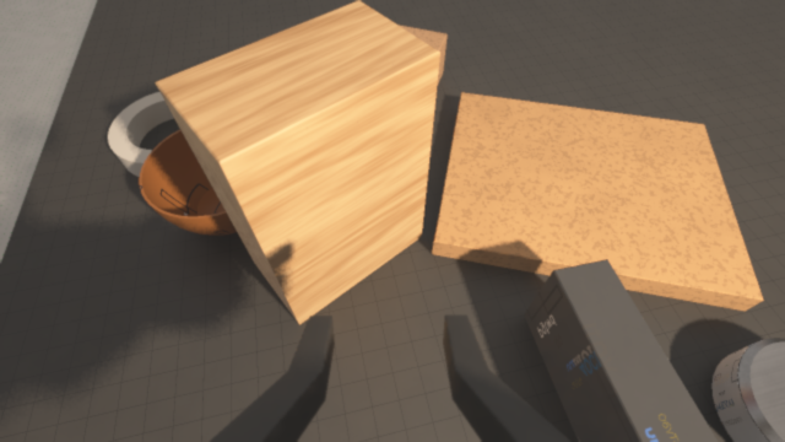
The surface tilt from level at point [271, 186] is 90°.
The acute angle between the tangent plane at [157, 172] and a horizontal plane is 79°.
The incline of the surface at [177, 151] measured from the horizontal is 79°.
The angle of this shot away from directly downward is 36°.
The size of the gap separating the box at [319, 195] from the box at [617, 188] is 12 millimeters.
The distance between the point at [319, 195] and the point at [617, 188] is 275 millimeters.
